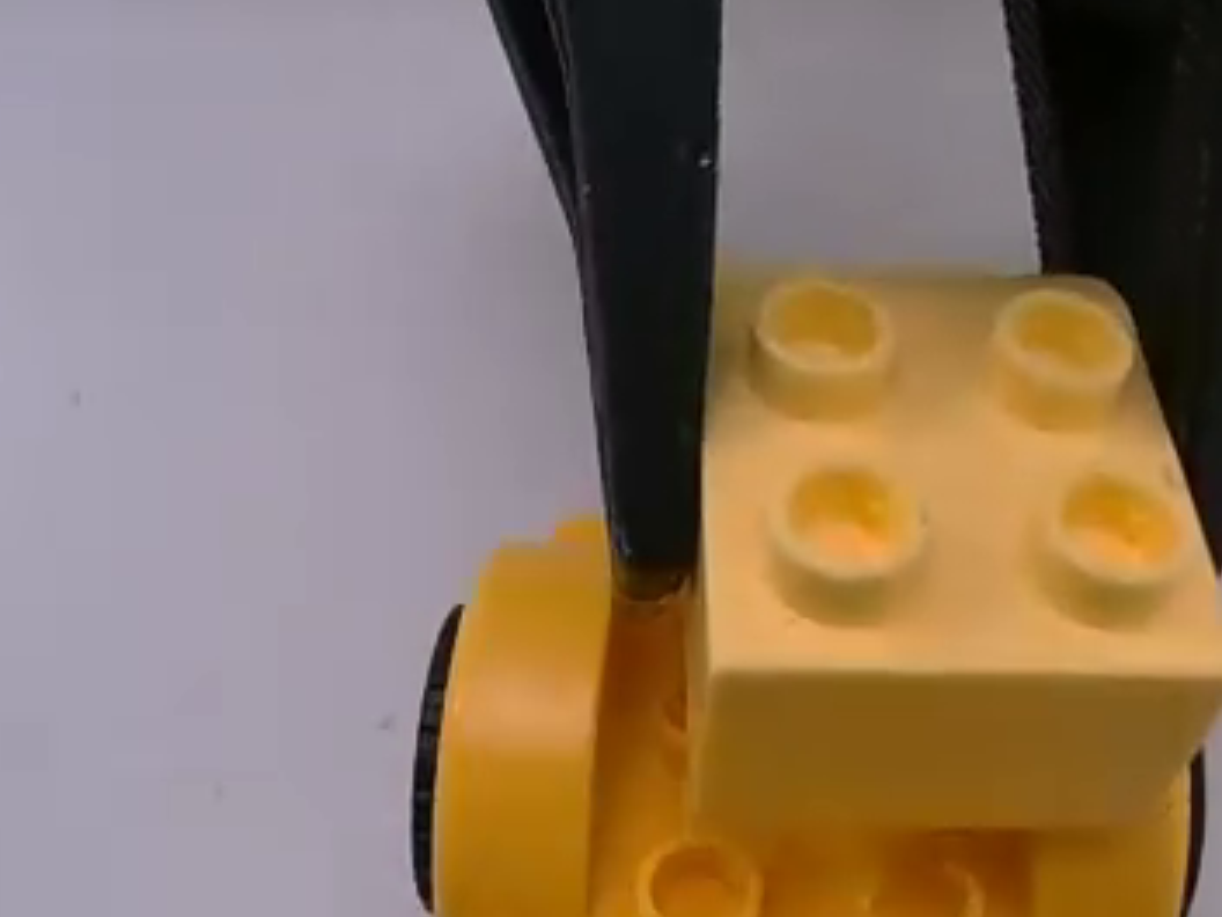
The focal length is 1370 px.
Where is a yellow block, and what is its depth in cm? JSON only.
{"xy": [959, 616], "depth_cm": 8.4}
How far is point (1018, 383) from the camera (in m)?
0.093
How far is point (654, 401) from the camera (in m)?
0.089
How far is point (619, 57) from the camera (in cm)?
8.3
